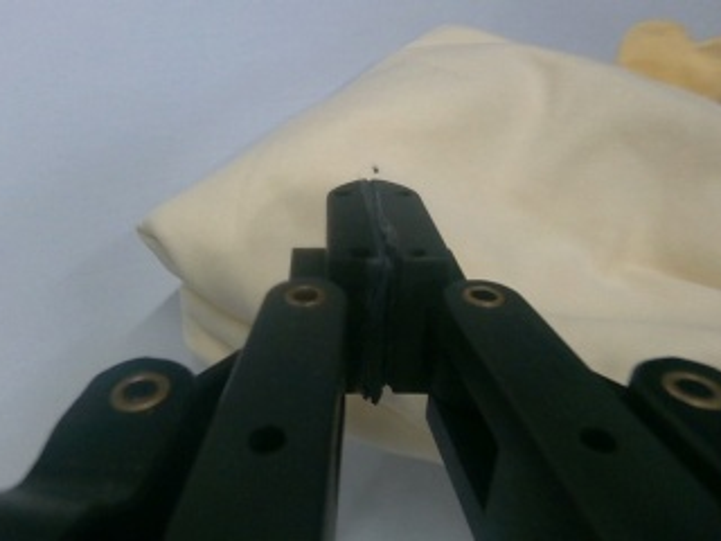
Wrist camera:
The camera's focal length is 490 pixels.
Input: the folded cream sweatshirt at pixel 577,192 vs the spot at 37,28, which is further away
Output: The spot at 37,28
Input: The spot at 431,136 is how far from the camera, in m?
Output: 0.151 metres
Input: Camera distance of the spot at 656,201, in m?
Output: 0.141 metres
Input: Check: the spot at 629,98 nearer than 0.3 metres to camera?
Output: Yes
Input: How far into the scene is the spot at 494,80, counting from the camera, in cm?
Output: 16.8 centimetres
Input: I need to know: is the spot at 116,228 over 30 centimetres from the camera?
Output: No
